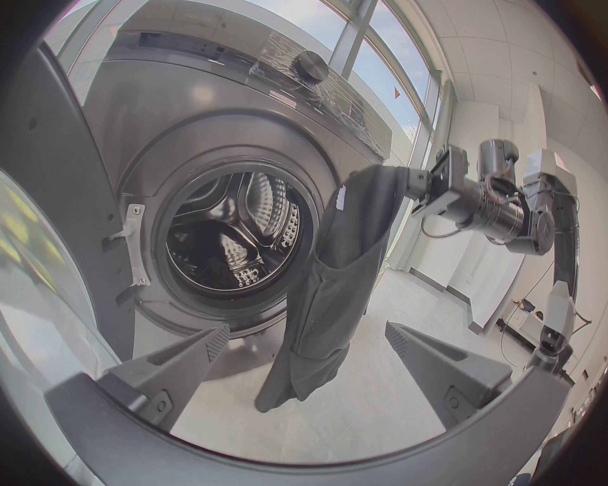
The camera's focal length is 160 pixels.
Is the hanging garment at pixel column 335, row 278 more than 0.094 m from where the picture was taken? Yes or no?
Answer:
yes
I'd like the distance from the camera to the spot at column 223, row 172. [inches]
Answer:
roughly 8 in
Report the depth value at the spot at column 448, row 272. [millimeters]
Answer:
roughly 1750 mm
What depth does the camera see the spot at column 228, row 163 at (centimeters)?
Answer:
roughly 20 cm
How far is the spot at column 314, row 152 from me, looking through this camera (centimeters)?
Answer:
roughly 27 cm
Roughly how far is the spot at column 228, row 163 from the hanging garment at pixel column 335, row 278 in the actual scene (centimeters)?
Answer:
roughly 20 cm
